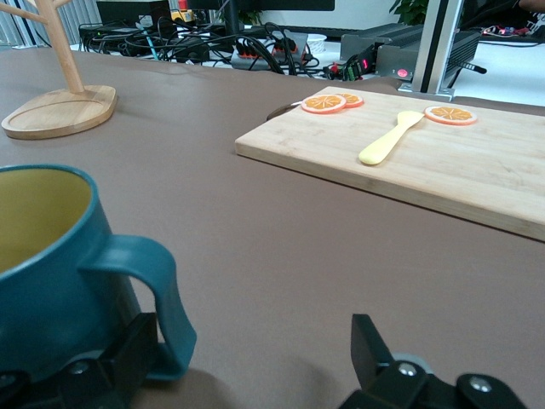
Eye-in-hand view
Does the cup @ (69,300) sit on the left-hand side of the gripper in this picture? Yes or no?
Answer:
Yes.
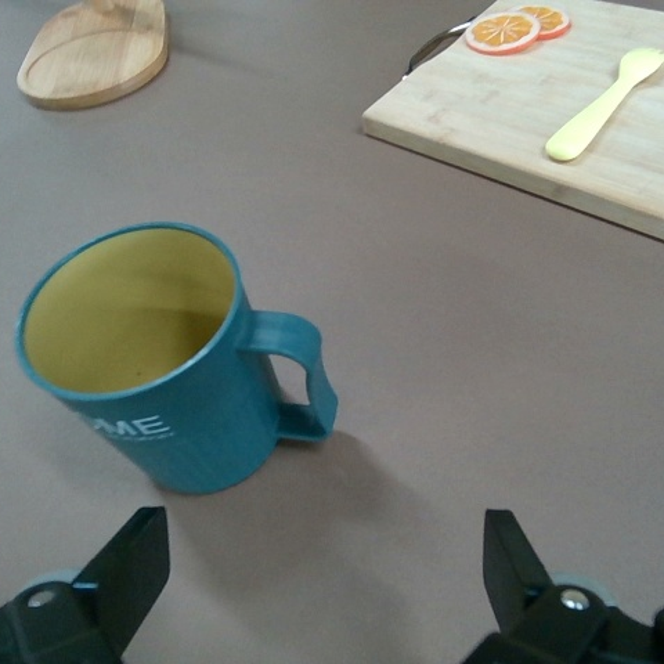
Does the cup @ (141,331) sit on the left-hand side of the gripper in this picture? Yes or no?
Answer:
Yes.
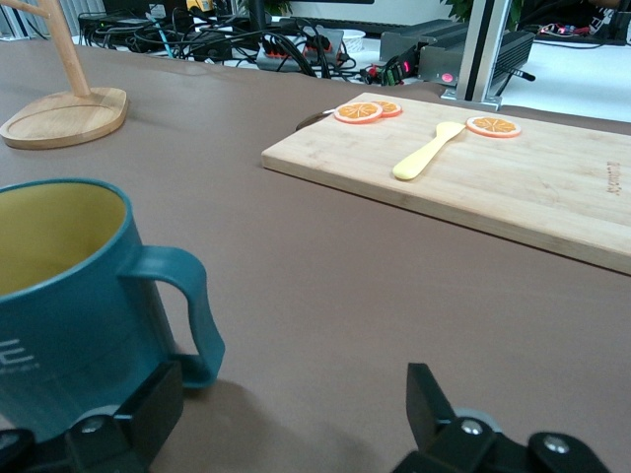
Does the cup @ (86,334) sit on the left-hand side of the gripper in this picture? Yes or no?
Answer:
Yes.
